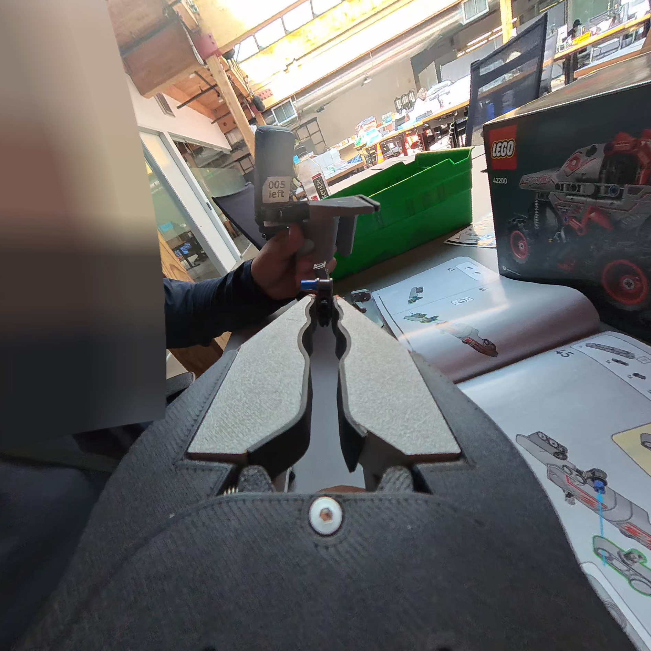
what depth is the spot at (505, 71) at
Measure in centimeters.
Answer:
124 cm
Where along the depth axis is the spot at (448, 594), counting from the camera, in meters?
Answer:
0.04 m
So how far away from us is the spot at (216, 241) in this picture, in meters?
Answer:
4.77 m
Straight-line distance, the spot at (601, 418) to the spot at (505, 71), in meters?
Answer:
1.74 m
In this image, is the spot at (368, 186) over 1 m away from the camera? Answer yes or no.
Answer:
no
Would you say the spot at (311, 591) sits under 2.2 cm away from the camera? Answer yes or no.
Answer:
no
